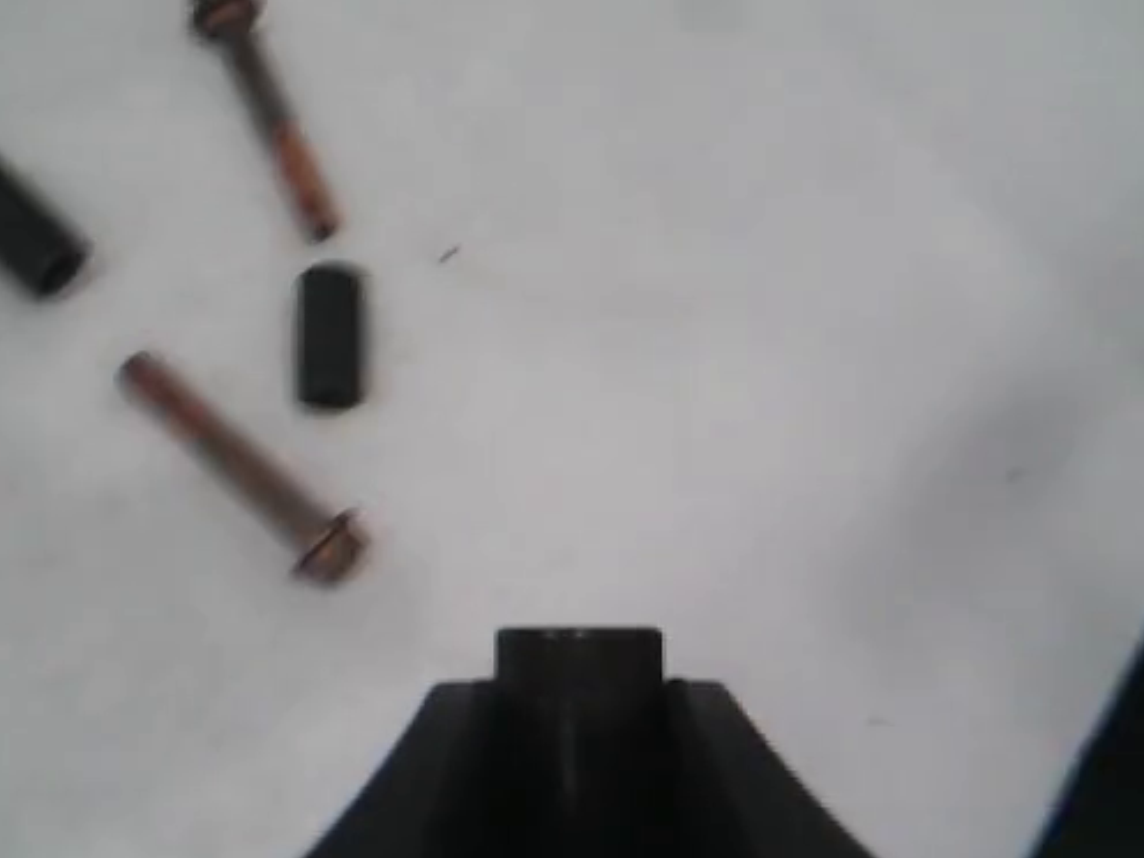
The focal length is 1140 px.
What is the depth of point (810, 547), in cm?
38.0
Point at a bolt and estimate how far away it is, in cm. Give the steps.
Location: (328, 545)
Edge pixels: (118, 378), (351, 566)
Span in the image = √((351 - 118)² + (566 - 378)²) = 299 px
True span ≈ 8.1 cm
Distance = focal length × true span / span in the image = 1140 × 8.1 / 299 = 30.9 cm
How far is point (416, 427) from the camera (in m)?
0.34
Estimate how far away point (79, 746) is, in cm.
27.9
